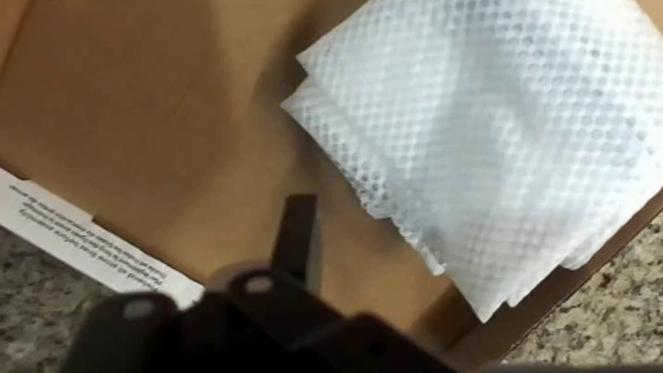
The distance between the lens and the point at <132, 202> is 41.2 cm.
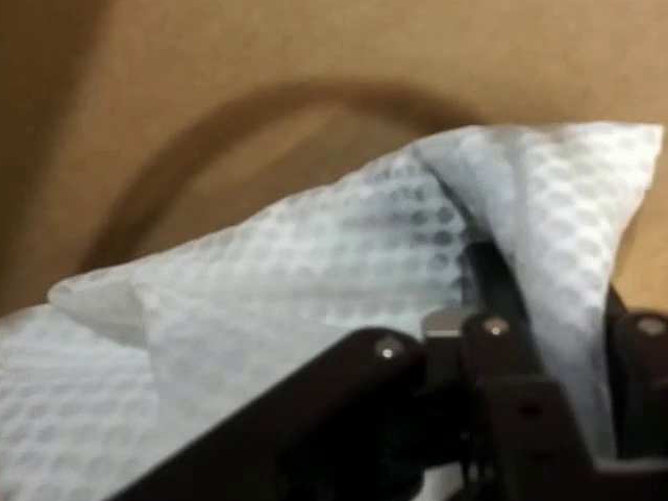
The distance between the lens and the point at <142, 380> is 19.6 cm.
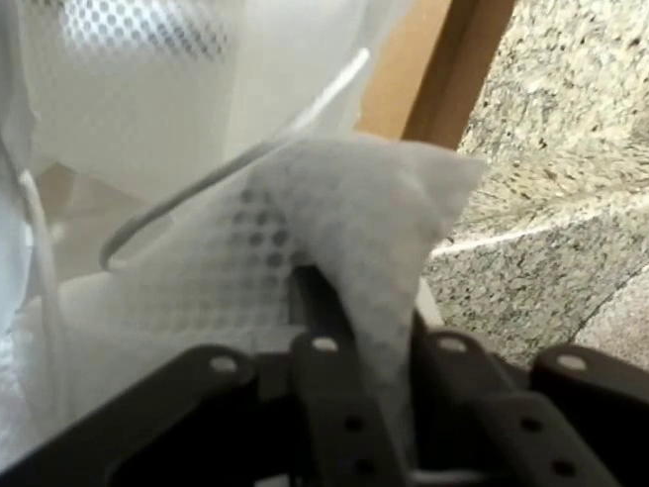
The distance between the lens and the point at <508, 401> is 10.7 cm.
